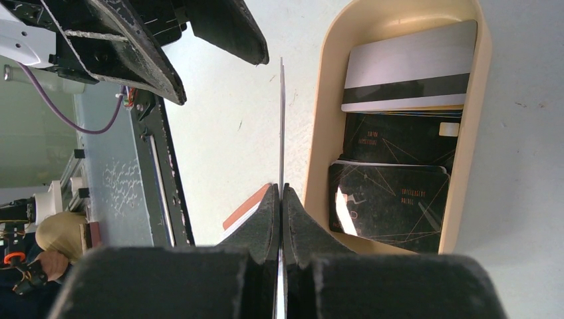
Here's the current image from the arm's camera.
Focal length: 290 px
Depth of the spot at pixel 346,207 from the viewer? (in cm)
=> I'd estimate 22.2 cm.
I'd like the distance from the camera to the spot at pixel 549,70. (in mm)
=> Looks like 157 mm.
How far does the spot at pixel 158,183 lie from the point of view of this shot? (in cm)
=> About 49.7 cm.
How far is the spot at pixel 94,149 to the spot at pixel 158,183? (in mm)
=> roughly 405 mm
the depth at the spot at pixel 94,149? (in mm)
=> It's 767 mm away.
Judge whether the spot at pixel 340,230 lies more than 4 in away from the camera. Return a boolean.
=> true
